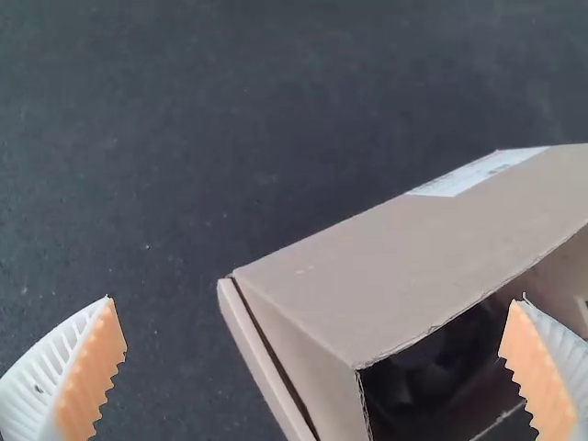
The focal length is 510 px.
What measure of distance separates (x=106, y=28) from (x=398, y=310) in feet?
1.139

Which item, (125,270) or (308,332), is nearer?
(308,332)

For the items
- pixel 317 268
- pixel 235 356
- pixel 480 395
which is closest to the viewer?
pixel 317 268

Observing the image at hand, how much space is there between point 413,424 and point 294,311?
0.494 feet

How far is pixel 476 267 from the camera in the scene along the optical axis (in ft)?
0.487

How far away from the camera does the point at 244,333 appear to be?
0.706 feet

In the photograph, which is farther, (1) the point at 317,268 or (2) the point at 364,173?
(2) the point at 364,173

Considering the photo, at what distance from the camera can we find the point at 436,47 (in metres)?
0.406

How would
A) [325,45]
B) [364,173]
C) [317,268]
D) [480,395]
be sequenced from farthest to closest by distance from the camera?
[325,45] > [364,173] > [480,395] > [317,268]

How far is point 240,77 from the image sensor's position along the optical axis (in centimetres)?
36.0

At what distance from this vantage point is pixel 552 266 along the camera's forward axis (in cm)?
25.5

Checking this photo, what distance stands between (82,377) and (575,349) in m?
0.111

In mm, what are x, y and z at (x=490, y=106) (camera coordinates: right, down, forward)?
(146, -104, 395)

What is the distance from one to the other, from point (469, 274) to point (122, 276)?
228 mm

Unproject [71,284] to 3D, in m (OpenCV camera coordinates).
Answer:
(-0.158, 0.035, 0.289)

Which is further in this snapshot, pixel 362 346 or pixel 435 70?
pixel 435 70

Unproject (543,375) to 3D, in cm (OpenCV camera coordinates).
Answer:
(5.1, 3.3, 9.8)

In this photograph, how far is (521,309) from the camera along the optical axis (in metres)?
0.115

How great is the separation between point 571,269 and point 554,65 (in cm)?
28.4

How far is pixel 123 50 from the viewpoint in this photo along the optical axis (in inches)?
13.81

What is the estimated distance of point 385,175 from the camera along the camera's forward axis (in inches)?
13.96

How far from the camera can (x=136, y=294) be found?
0.297m

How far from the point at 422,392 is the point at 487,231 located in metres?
0.144
